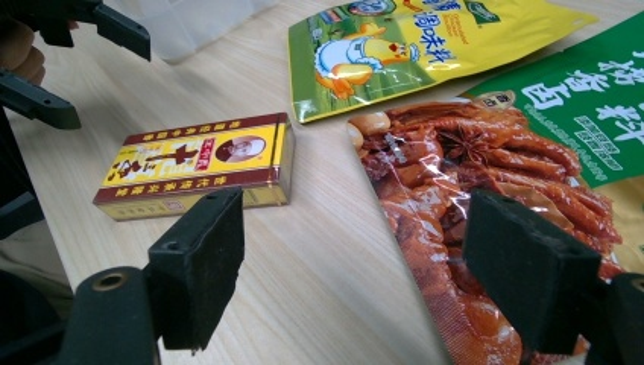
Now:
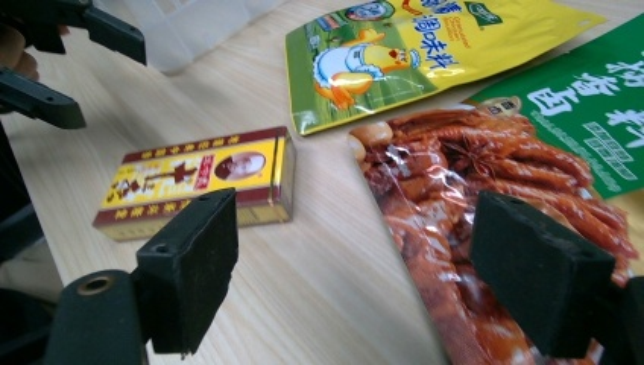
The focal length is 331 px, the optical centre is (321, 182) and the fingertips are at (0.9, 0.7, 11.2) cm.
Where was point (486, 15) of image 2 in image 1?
[484, 14]
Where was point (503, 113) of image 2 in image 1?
[498, 105]
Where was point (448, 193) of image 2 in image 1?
[442, 180]
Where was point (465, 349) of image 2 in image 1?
[454, 324]
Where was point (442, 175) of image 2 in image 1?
[437, 163]
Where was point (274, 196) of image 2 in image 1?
[273, 179]
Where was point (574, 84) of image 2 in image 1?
[567, 80]
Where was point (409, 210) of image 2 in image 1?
[404, 195]
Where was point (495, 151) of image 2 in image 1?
[489, 141]
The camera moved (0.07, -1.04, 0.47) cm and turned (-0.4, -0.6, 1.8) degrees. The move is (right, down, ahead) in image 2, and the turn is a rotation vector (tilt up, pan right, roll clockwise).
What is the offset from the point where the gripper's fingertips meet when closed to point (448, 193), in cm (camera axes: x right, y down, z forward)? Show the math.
In image 1: (442, 180)
Lens distortion: small
Corrected for the turn = (442, 180) rotated by (0.4, 0.6, -1.8) degrees = (446, 174)
Disparity in y = 174 − 193 = -19 px
Pixels from centre = 174 − 182 = -8 px
Depth = (focal length × move down − pixels from centre × move ahead) / disparity = (331 × (-1.04) − (-8) × 0.47) / (-19) = (-344.24 − (-3.76)) / (-19) = -340.48 / (-19) = 17.9 cm
Right of the camera = (x − centre x) × depth / focal length = (448 − 321) × 17.9 / 331 = 6.9 cm
Down from the camera = (y − centre y) × depth / focal length = (193 − 182) × 17.9 / 331 = 0.6 cm
Offset = (right, down, depth) − fingertips = (6.9, 0.6, 17.9) − (0.9, 0.7, 11.2) = (6.0, -0.1, 6.7) cm
Between the fingers? no
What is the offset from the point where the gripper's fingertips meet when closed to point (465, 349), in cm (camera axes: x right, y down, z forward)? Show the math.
In image 1: (454, 324)
Lens distortion: small
Corrected for the turn = (454, 324) rotated by (0.4, 0.6, -1.8) degrees = (462, 318)
Disparity in y = 318 − 349 = -31 px
Pixels from centre = 318 − 182 = 136 px
Depth = (focal length × move down − pixels from centre × move ahead) / disparity = (331 × (-1.04) − 136 × 0.47) / (-31) = (-344.24 − 63.92) / (-31) = -408.16 / (-31) = 13.2 cm
Right of the camera = (x − centre x) × depth / focal length = (465 − 321) × 13.2 / 331 = 5.7 cm
Down from the camera = (y − centre y) × depth / focal length = (349 − 182) × 13.2 / 331 = 6.7 cm
Offset = (right, down, depth) − fingertips = (5.7, 6.7, 13.2) − (0.9, 0.7, 11.2) = (4.8, 6.0, 2.0) cm
Between the fingers? no
